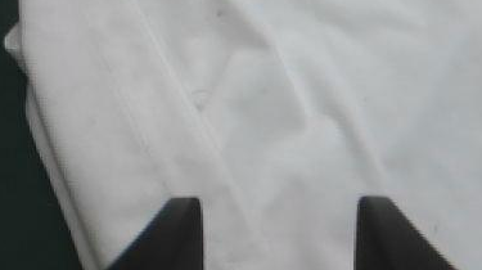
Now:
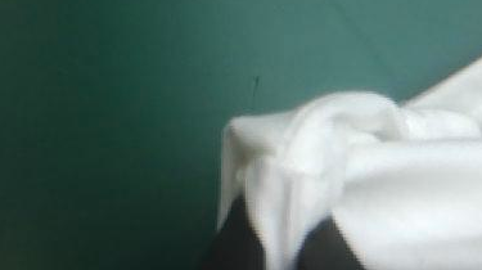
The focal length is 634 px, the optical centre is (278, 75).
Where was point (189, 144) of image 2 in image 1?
out of view
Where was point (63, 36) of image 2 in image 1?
out of view
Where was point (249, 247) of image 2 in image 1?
on the gripper
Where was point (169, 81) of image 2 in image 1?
out of view
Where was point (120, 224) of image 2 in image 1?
out of view
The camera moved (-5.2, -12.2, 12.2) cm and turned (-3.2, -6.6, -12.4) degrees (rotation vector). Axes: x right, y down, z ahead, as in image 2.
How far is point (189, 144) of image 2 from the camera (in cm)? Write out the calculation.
Match in image 1: out of view, so can't triangulate
Depth ≈ 18.3 cm
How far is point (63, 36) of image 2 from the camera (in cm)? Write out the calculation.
Match in image 1: out of view, so can't triangulate
Depth ≈ 19.0 cm
